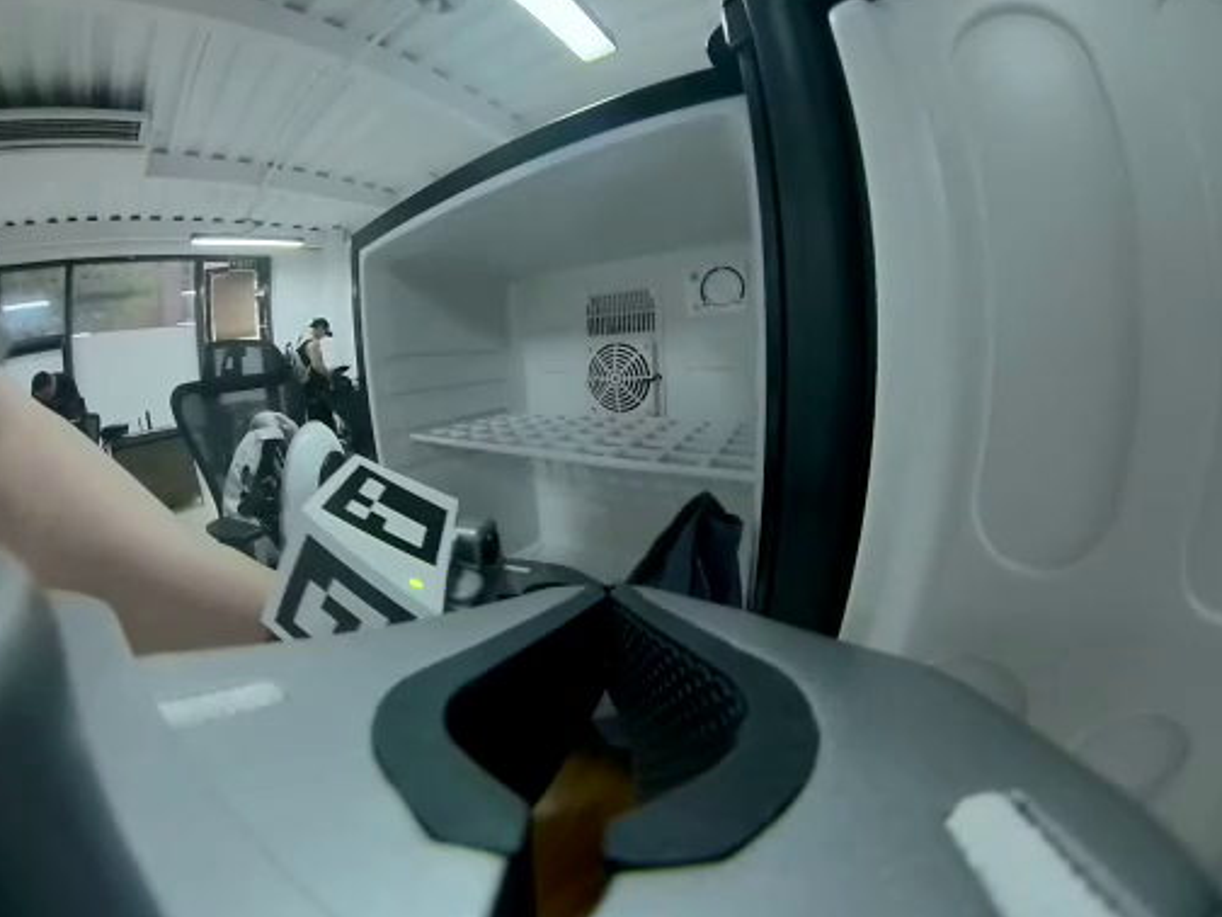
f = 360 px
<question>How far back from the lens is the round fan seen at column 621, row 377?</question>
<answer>41.9 cm</answer>
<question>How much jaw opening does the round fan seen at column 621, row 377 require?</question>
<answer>8.1 cm</answer>
